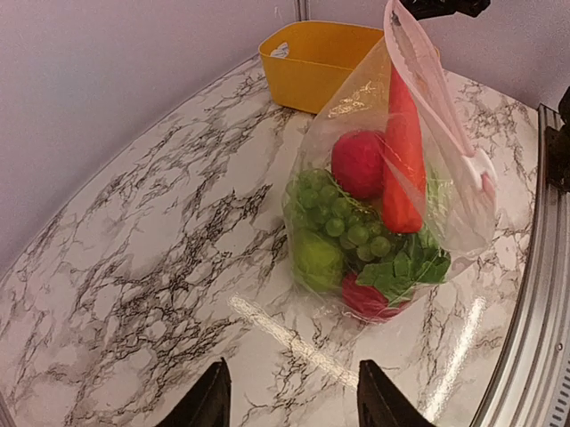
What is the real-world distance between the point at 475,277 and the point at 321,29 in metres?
0.558

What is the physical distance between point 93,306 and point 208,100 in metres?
0.462

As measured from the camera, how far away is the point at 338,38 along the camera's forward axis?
0.558 metres

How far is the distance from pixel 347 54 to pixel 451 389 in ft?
2.070

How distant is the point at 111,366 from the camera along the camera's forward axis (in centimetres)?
30.0

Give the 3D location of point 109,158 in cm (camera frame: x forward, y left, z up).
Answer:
(53.1, 37.2, 12.5)

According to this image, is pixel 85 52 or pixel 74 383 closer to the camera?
pixel 74 383

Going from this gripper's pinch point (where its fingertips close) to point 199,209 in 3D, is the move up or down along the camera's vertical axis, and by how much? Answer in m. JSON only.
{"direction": "up", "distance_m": 0.068}

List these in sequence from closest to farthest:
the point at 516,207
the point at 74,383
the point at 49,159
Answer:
the point at 74,383, the point at 516,207, the point at 49,159

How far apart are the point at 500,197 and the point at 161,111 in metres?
0.678

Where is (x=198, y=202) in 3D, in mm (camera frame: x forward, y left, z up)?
(434, 138, 26)

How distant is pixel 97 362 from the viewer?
0.989ft

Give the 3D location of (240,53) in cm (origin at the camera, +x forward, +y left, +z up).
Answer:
(69.2, 13.1, 43.0)

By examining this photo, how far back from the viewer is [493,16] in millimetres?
485

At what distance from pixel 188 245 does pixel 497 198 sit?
0.471m

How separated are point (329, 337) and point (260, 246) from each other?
14.4cm

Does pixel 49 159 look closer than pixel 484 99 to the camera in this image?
Yes

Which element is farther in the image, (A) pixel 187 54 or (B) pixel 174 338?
(A) pixel 187 54

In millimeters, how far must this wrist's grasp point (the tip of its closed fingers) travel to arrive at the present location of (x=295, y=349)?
232

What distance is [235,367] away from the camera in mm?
299

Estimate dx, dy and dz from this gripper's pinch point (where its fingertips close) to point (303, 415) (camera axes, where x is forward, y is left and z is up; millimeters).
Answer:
(172, -12, -149)

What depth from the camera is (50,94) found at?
0.371m

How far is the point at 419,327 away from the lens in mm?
306

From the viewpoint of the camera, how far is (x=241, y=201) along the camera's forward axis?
429mm

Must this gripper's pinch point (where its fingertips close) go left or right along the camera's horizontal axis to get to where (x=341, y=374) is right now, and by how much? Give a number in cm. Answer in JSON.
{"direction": "right", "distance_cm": 5.3}

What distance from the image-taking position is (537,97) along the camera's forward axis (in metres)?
0.545

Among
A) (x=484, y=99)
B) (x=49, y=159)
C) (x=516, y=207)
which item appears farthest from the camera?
(x=484, y=99)
